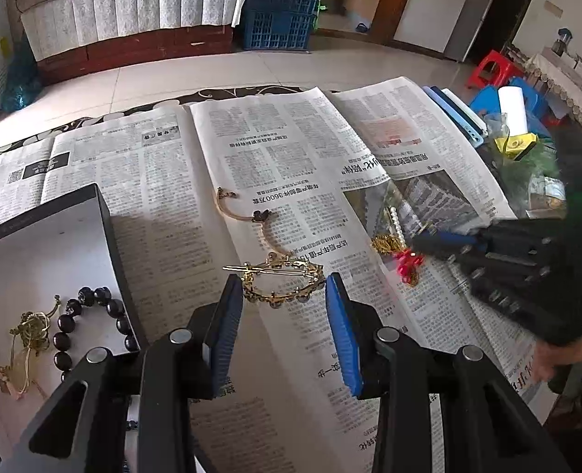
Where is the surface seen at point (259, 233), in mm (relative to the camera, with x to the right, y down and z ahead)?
(-27, -2, 243)

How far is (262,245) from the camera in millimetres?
238

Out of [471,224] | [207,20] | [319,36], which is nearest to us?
[471,224]

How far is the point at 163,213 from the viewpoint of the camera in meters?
0.234

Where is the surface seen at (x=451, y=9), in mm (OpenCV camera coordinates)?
(1568, -2089, 1713)

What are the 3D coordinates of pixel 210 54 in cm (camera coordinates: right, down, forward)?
(-43.8, -98.9, 127.8)

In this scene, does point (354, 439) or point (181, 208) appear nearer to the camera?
point (354, 439)

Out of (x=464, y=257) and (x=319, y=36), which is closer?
(x=464, y=257)

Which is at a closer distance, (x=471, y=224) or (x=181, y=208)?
(x=181, y=208)

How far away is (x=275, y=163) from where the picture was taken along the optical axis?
11.45 inches

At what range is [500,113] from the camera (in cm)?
36.8

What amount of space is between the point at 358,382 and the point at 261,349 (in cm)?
13.5

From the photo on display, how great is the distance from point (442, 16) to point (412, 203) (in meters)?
2.811

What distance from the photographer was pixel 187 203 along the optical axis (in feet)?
0.795

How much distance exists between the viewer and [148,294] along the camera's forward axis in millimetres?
195

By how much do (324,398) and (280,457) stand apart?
0.054 meters

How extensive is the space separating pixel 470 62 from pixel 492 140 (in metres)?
3.490

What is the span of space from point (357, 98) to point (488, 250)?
1.060 ft

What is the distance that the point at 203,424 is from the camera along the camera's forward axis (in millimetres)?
155

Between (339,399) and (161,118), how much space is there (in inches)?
13.54

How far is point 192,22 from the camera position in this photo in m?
1.077

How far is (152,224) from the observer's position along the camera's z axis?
22.6 cm

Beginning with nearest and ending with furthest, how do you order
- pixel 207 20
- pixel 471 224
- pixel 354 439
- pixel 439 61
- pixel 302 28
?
pixel 354 439 < pixel 471 224 < pixel 207 20 < pixel 302 28 < pixel 439 61
